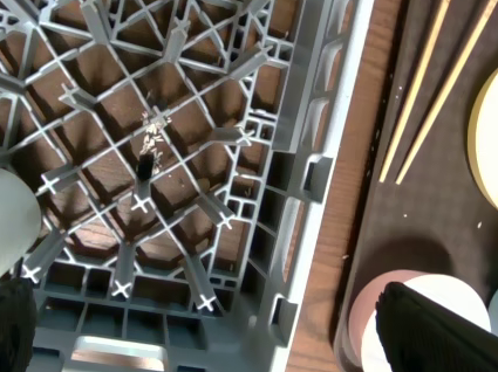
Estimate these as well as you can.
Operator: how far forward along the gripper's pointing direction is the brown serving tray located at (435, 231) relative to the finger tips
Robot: The brown serving tray located at (435, 231): 9.0 in.
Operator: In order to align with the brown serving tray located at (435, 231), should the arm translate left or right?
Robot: Right, as far as I can tell.
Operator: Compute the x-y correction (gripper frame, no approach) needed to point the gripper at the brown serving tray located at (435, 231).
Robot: The gripper should go 8.6 in right and 5.7 in down.
